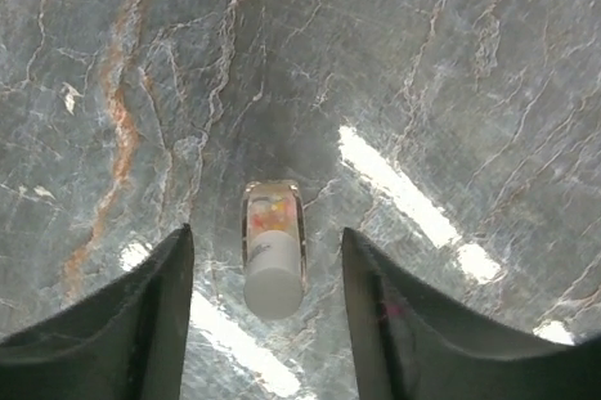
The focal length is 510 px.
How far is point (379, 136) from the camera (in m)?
0.188
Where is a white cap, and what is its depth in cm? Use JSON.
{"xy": [273, 287], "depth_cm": 13.6}
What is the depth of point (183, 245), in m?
0.130
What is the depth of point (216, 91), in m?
0.185
